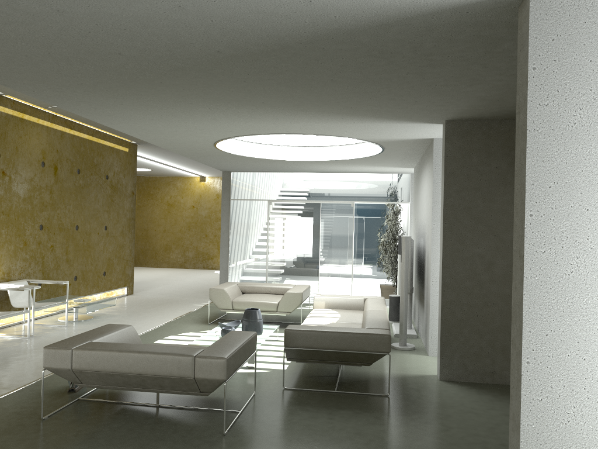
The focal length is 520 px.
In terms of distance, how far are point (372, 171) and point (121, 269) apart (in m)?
5.59

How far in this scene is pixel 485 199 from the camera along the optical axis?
17.5ft

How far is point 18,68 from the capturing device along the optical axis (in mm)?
3937

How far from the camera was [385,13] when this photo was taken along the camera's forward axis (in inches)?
109

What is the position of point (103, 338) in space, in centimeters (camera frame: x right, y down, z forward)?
(-167, 97, 443)

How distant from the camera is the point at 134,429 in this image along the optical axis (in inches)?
153

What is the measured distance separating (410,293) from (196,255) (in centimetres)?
1183

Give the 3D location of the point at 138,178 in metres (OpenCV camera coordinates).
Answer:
(-5.83, -1.68, 18.76)

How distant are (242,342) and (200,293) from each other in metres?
7.69

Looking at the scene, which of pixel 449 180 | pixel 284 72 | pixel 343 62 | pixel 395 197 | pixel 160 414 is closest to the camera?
pixel 343 62

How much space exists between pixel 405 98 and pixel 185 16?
2.28 m

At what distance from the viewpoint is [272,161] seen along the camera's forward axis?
9.03 metres

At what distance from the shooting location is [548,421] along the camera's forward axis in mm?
2446

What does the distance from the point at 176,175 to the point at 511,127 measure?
14.4m

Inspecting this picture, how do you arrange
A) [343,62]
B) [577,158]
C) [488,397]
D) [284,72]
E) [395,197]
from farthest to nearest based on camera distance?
[395,197] → [488,397] → [284,72] → [343,62] → [577,158]

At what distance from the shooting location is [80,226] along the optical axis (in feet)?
30.5

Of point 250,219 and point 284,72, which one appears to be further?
point 250,219

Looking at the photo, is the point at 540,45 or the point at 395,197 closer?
the point at 540,45

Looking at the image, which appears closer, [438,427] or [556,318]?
[556,318]

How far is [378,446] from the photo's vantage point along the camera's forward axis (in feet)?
12.1

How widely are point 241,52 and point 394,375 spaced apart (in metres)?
3.71

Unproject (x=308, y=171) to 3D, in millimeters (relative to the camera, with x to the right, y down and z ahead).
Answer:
(194, -1077, 10435)

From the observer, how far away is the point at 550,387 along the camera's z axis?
2.44m
